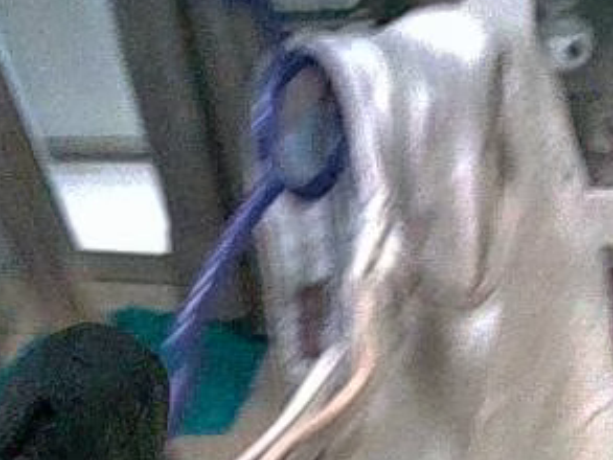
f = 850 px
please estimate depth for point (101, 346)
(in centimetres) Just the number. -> 9.0
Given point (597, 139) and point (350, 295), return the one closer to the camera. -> point (350, 295)
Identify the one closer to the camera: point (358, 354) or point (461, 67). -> point (358, 354)
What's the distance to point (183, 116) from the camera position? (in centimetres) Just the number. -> 114.8
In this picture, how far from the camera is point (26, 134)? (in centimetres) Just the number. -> 29.3
